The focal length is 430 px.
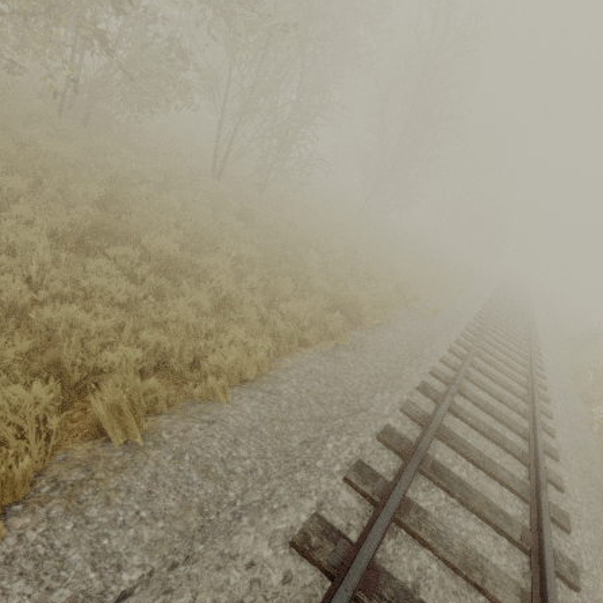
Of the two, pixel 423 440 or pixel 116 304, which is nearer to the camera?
pixel 423 440

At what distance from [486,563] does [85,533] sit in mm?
3297

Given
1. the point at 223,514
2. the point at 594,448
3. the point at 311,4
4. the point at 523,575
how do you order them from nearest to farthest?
1. the point at 223,514
2. the point at 523,575
3. the point at 594,448
4. the point at 311,4

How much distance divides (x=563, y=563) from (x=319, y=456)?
2.84m

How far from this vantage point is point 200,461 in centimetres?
367

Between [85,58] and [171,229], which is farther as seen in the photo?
[85,58]

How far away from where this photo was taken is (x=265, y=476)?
3.80 m

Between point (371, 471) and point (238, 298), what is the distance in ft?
14.6

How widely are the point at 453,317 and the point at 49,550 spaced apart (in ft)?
39.7

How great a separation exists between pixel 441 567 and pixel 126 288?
510cm

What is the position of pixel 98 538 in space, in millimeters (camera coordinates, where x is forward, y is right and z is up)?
(2768, -1252, -1482)

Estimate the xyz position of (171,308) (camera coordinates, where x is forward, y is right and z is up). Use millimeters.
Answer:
(5963, -1707, -114)

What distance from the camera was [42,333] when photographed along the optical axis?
4.74m

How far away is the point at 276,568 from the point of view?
9.51ft

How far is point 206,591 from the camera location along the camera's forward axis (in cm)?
259

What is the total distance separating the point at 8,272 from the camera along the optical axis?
5401mm

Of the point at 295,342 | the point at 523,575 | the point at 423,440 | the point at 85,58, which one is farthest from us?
the point at 85,58

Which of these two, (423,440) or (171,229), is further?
(171,229)

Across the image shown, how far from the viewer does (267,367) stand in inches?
222

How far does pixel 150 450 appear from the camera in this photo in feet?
11.7

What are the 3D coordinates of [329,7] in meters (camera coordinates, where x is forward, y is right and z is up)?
(22.63, 1.52, 14.91)

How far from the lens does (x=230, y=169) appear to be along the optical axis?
18.3m

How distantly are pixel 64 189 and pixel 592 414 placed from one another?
45.2 ft
